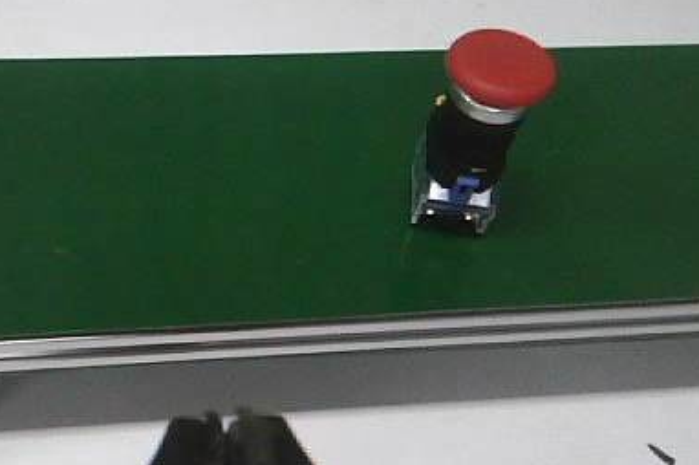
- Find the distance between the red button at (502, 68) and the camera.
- That's 30 centimetres.
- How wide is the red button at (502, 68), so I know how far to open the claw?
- Roughly 4 centimetres.
